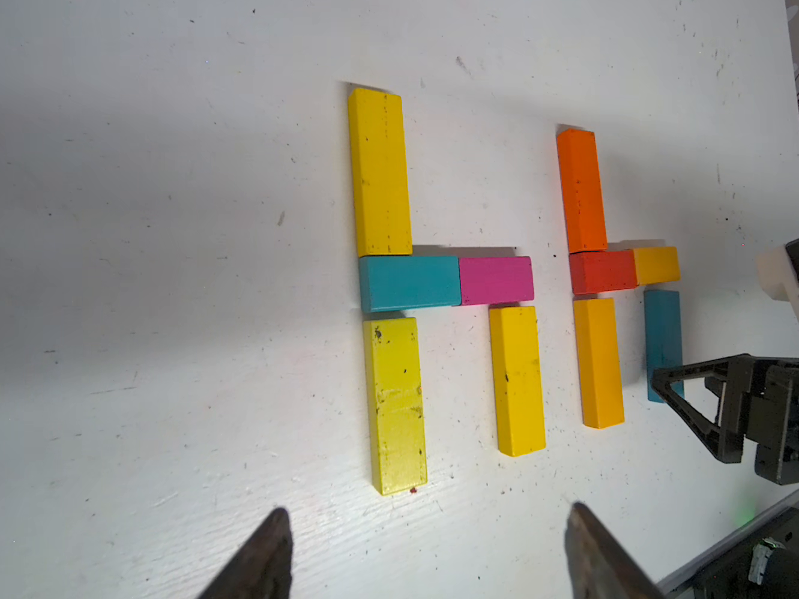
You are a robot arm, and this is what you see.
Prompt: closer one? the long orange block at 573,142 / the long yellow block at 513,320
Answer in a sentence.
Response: Between the long yellow block at 513,320 and the long orange block at 573,142, the nearer to the camera turns out to be the long yellow block.

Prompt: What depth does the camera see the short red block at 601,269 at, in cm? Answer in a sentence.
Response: From the viewpoint of this photo, the short red block at 601,269 is 30.9 cm away.

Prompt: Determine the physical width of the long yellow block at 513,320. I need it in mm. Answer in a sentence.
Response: In reality, the long yellow block at 513,320 is 32 mm wide.

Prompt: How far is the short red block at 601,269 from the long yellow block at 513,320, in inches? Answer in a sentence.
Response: A straight line from the short red block at 601,269 to the long yellow block at 513,320 would be 3.8 in long.

